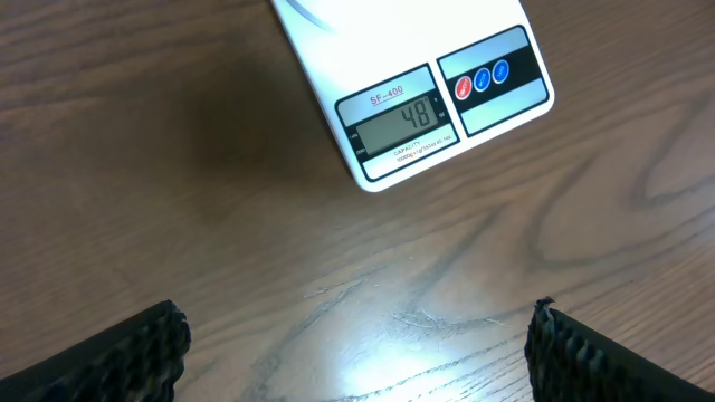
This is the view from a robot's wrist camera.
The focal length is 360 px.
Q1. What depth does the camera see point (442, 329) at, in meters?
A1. The depth is 0.24 m.

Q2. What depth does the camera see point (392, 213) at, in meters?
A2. The depth is 0.25 m.

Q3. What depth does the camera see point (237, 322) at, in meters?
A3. The depth is 0.23 m.

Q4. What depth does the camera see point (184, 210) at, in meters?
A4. The depth is 0.23 m.

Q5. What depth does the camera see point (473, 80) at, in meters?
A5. The depth is 0.24 m.

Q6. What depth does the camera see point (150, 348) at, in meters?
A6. The depth is 0.08 m.

